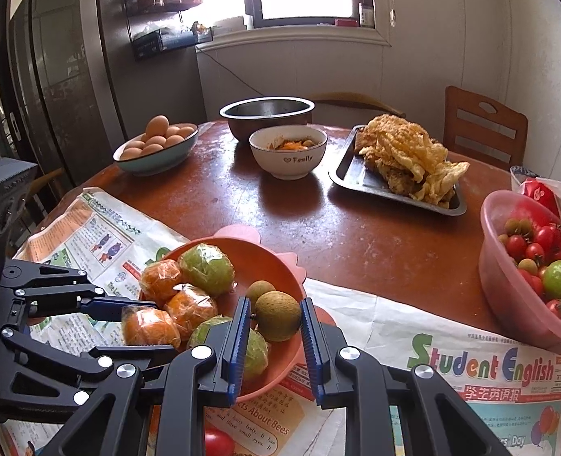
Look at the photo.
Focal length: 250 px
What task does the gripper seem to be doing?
Picking up or placing a round brownish fruit
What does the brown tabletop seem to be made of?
Polished wood
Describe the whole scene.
A black gripper reaches over a glossy brown table partly covered with newspaper, its fingers around a round brownish fruit above an orange bowl of wrapped produce. Further back are a bowl of eggs, a dark pot, a white bowl of food and a metal tray of golden fried-looking food. A pink container of red tomatoes sits at the right, and a window is in the background.
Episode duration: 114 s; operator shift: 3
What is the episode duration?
The episode duration is 114 s.
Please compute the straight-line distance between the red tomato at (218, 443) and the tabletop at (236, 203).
280 mm.
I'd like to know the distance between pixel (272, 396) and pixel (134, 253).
222 mm.
